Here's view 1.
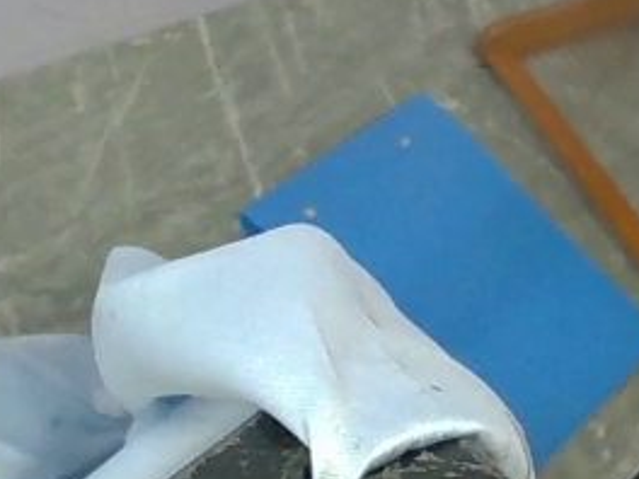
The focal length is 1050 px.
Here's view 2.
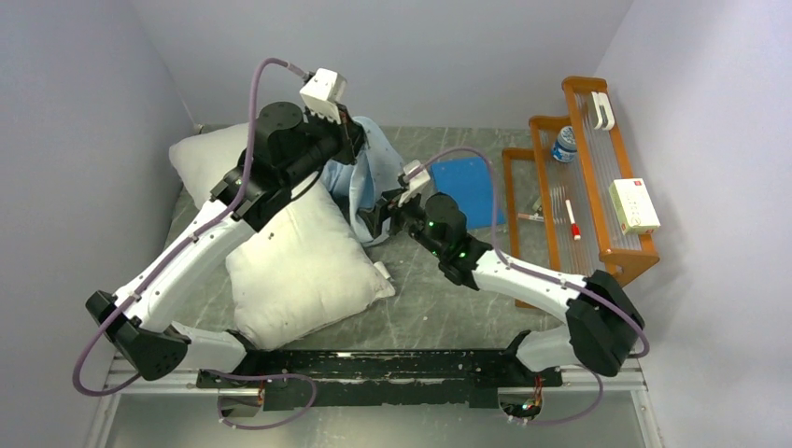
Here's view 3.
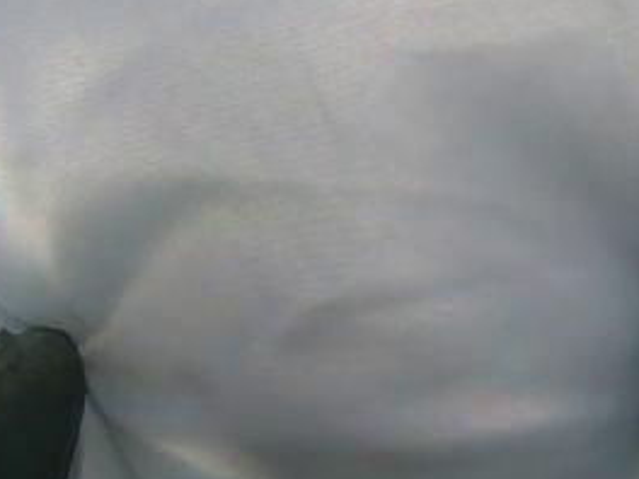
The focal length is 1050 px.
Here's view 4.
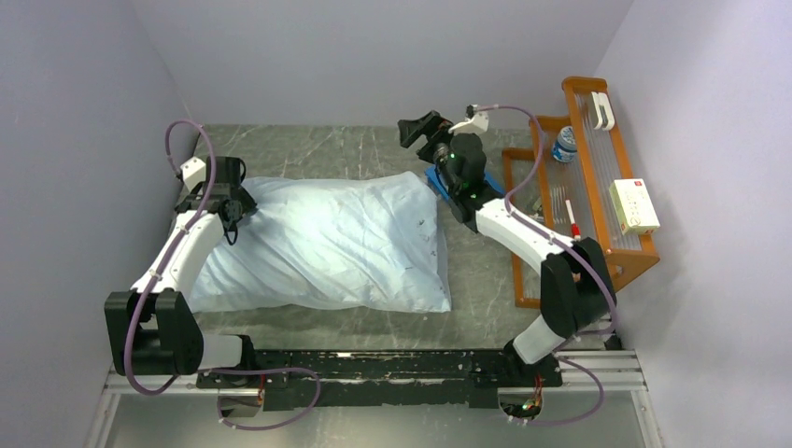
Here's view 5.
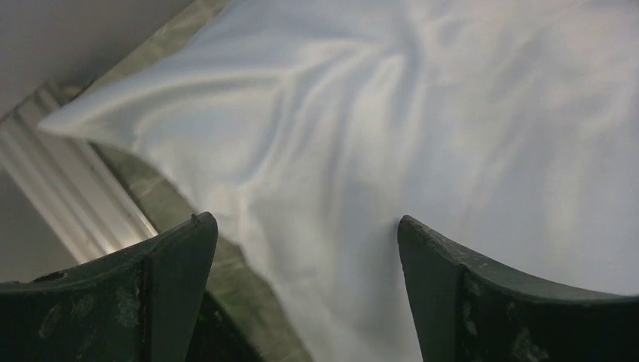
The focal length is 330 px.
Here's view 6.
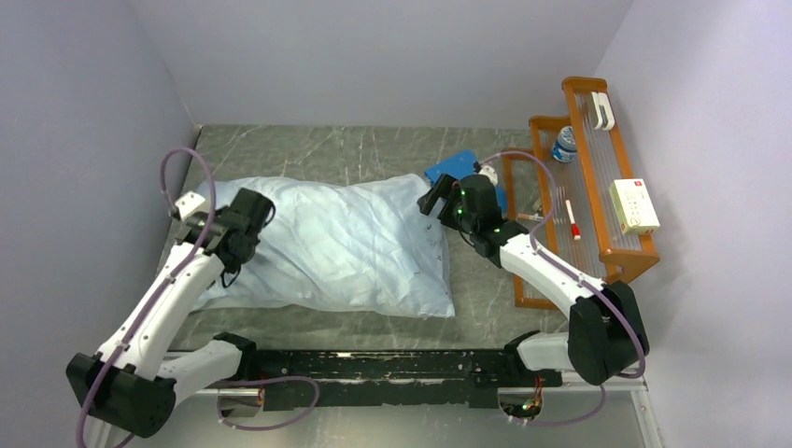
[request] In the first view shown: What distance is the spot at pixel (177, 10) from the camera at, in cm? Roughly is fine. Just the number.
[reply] 72
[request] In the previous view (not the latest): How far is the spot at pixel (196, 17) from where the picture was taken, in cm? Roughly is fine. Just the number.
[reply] 34
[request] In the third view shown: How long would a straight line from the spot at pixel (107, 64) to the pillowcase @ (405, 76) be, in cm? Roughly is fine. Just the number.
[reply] 4
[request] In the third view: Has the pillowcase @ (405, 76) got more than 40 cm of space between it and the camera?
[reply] no
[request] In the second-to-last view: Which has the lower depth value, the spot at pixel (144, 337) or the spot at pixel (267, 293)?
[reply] spot at pixel (144, 337)
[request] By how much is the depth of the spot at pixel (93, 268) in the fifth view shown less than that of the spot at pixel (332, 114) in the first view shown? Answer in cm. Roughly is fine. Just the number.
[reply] 62
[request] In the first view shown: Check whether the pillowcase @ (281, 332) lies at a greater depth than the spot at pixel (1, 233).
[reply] no
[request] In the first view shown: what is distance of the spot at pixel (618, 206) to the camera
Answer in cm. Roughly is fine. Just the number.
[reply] 67
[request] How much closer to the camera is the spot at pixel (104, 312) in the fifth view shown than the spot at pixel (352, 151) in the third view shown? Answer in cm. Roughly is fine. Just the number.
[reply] 8
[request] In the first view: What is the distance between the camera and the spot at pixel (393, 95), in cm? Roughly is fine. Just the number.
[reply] 73
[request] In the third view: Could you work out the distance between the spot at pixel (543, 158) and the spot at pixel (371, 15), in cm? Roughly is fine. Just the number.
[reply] 3
